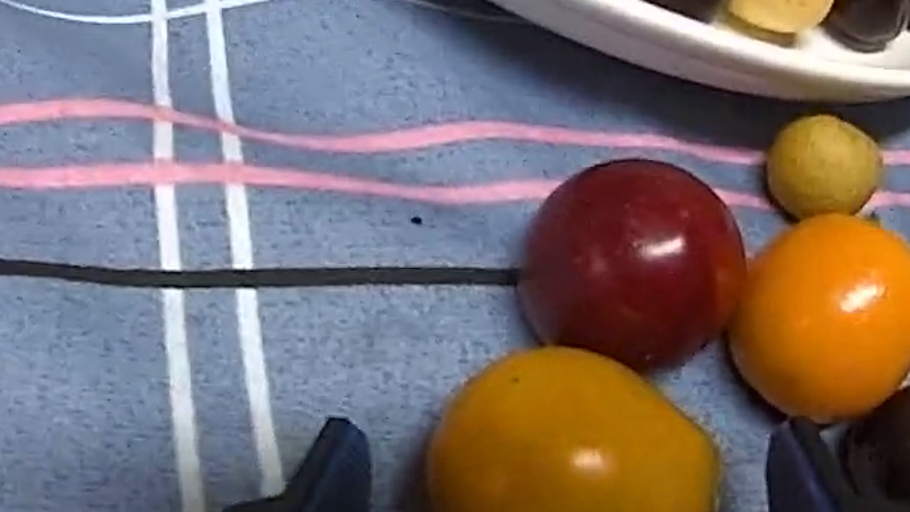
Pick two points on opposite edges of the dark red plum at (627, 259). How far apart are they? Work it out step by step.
True size ≈ 3.8 cm
Opposite edges: (528, 227), (741, 296)
Apparent size = √((741 − 528)² + (296 − 227)²) = 224 px
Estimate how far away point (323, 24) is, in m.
0.168
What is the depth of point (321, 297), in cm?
13.6
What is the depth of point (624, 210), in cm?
12.7
